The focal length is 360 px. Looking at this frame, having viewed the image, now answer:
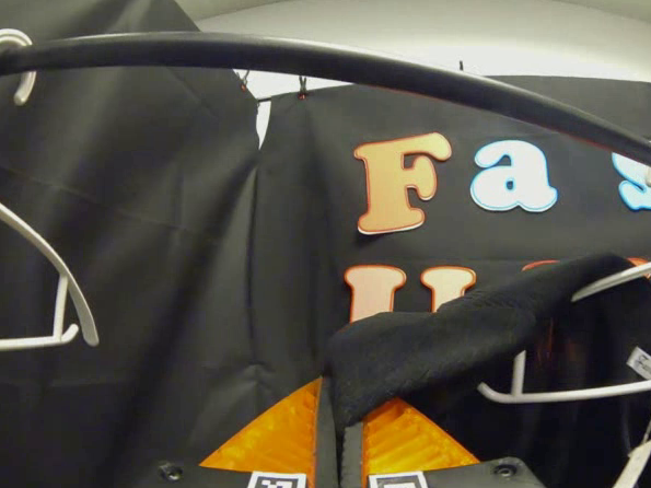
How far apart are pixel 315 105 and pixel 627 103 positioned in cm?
109.7

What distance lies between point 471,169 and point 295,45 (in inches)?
31.85

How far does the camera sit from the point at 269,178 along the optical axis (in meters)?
1.040

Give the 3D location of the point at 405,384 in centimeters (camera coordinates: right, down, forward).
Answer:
(3.1, 6.4, 12.7)

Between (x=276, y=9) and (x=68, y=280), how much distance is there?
2018 millimetres

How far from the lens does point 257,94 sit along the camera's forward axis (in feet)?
3.774

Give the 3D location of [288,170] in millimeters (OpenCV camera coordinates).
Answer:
(-115, -254, 1038)

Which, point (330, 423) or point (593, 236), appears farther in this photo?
point (593, 236)

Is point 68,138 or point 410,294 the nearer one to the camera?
point 68,138

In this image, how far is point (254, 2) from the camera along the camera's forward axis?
5.261 ft

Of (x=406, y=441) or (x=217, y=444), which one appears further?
(x=217, y=444)

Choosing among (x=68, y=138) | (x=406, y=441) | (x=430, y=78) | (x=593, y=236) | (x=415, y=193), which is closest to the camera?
(x=406, y=441)

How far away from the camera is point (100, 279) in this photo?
53.7 centimetres

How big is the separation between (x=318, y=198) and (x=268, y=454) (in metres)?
0.941

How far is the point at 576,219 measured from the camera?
2.225ft

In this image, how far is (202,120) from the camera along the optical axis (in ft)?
2.756

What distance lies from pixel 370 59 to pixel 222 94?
963mm

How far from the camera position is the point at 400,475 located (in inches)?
2.81

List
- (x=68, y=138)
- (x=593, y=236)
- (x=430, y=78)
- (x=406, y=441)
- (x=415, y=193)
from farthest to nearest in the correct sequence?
1. (x=415, y=193)
2. (x=593, y=236)
3. (x=68, y=138)
4. (x=430, y=78)
5. (x=406, y=441)

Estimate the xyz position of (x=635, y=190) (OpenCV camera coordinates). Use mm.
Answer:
(758, -127, 598)

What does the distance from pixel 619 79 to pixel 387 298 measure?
125.5 centimetres

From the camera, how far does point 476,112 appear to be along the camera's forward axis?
85.4cm

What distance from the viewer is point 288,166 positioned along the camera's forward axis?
3.413 ft
